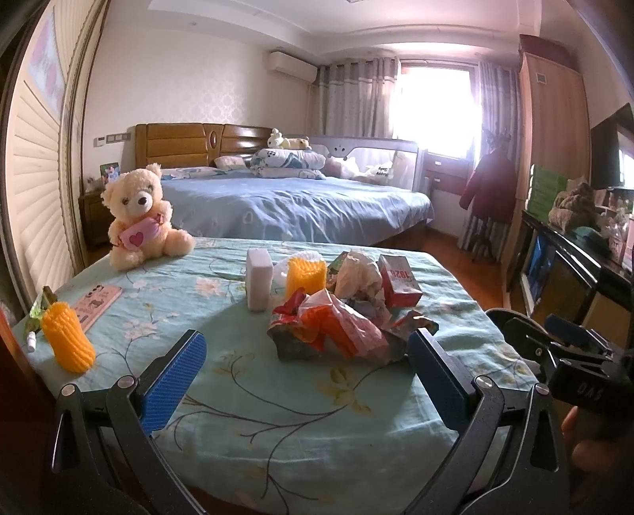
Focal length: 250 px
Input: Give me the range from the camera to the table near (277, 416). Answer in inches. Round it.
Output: Around 7 inches.
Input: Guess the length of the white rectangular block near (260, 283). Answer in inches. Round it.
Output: 4 inches or so.
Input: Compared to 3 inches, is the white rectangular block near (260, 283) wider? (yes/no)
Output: No.
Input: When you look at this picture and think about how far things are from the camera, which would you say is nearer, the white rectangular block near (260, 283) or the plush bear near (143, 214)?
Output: It looks like the white rectangular block is nearer.
